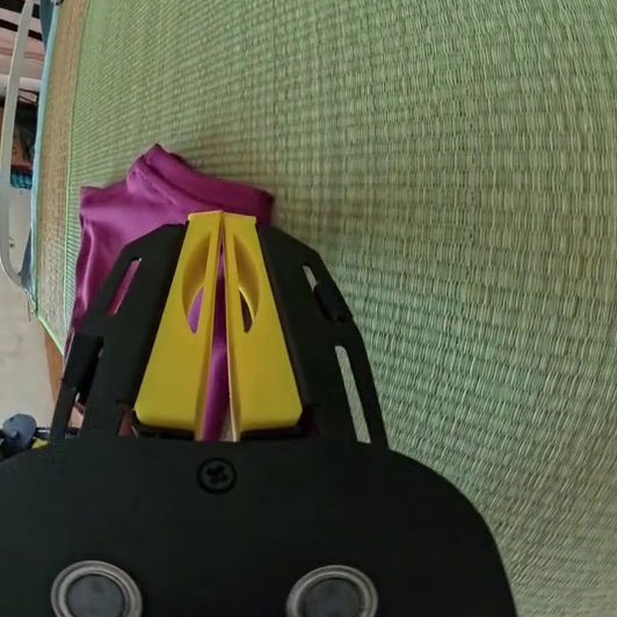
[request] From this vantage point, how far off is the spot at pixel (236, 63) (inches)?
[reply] 7.3 inches.
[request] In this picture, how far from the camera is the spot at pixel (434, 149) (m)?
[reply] 0.137 meters.
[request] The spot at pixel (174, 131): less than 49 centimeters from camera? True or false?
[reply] True.
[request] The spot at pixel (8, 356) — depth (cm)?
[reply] 227.8 centimeters.
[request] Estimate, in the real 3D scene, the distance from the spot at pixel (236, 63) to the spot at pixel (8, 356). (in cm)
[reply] 354.3 centimeters.
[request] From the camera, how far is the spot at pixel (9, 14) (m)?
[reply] 0.436 meters.
